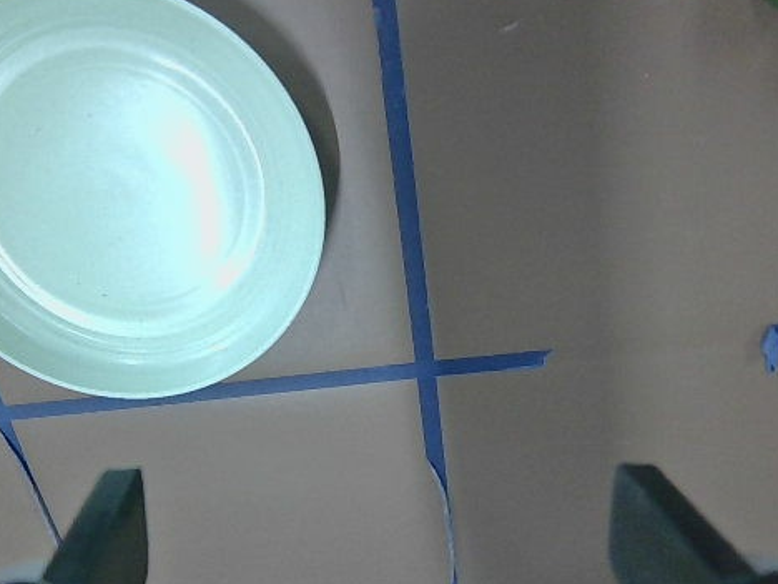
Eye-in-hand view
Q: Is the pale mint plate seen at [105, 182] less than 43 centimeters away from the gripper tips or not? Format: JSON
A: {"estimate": true}
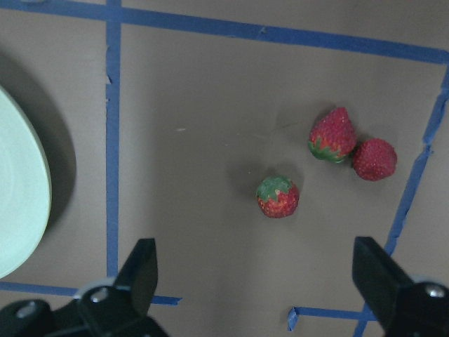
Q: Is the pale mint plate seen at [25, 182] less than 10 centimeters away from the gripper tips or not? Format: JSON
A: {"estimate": false}
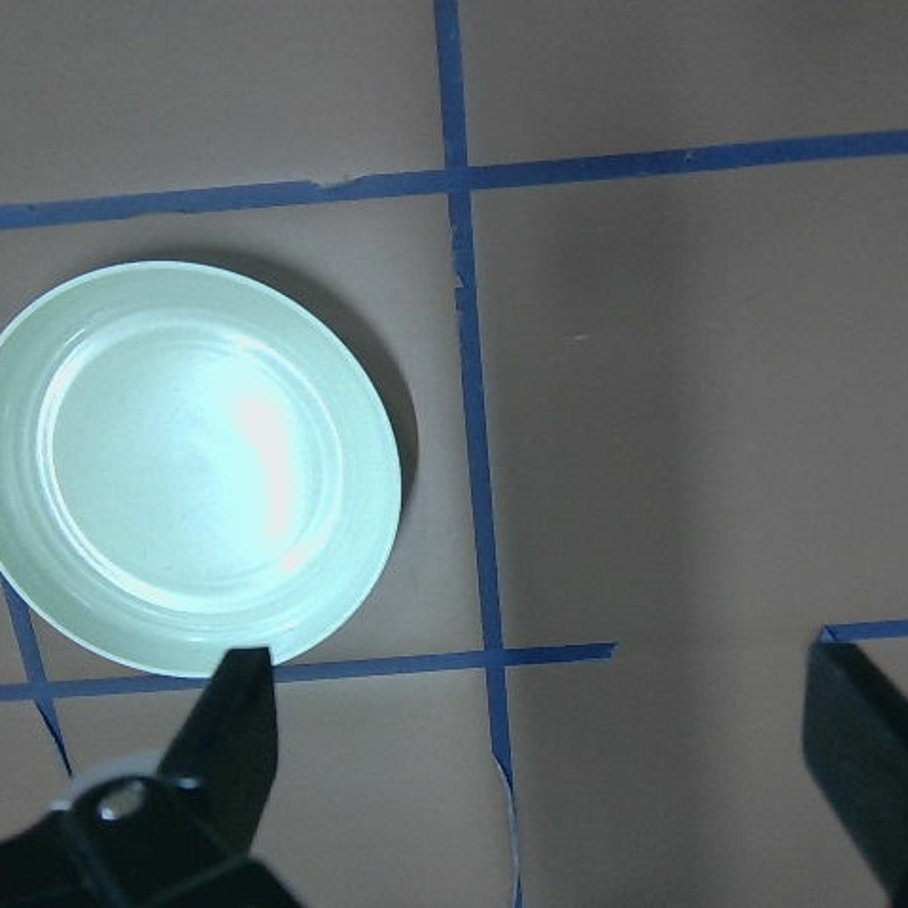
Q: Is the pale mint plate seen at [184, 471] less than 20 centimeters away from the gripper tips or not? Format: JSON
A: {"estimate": false}
